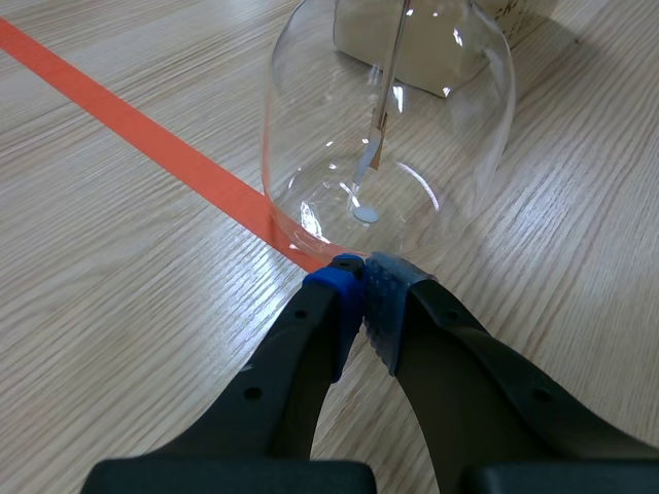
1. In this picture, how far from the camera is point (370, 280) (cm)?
12 centimetres
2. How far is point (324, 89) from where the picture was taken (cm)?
24 centimetres
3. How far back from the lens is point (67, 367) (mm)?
144 millimetres
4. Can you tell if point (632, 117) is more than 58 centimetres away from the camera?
No
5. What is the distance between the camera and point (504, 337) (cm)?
16 centimetres
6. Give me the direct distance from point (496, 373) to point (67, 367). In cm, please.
15 centimetres
